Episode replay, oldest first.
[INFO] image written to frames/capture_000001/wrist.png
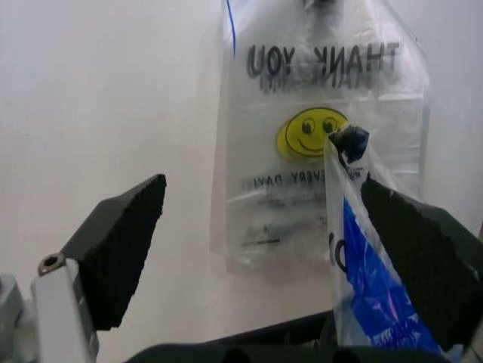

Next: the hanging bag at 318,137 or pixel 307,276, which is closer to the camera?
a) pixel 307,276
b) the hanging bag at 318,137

b

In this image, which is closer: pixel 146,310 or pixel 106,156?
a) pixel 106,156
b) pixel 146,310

a

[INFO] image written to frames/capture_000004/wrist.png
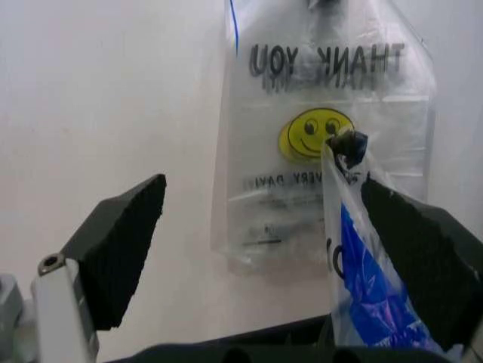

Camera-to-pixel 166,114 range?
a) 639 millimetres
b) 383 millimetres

b

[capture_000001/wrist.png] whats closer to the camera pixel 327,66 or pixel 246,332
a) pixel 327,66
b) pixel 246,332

a

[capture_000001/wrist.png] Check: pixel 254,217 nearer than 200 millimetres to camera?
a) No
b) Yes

a

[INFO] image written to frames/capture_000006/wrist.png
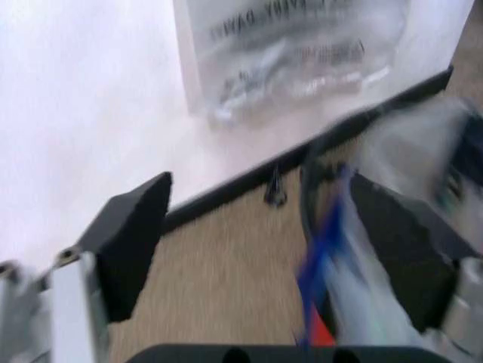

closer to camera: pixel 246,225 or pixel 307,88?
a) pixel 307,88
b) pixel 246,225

a

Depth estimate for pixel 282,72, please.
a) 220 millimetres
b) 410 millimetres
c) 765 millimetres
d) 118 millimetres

b

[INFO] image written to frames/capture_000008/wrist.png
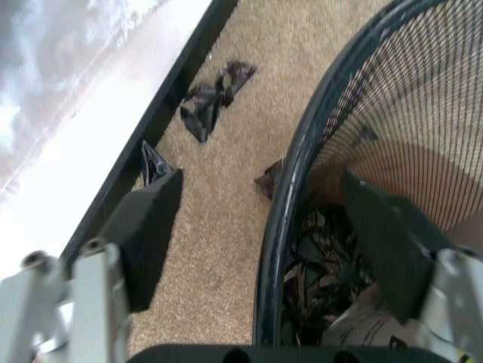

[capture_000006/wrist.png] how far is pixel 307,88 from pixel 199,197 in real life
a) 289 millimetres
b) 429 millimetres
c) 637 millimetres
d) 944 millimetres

a

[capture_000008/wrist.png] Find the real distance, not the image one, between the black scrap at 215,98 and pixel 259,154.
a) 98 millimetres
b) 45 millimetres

a

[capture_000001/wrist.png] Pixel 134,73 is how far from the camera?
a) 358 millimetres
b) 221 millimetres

a

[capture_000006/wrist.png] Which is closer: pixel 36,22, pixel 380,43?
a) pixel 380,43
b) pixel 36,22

b

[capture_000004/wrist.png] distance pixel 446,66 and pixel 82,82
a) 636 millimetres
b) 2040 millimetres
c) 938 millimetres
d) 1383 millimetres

a

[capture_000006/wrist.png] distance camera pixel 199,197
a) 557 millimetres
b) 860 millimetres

a

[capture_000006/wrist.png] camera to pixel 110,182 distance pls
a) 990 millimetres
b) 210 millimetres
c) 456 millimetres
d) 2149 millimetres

c

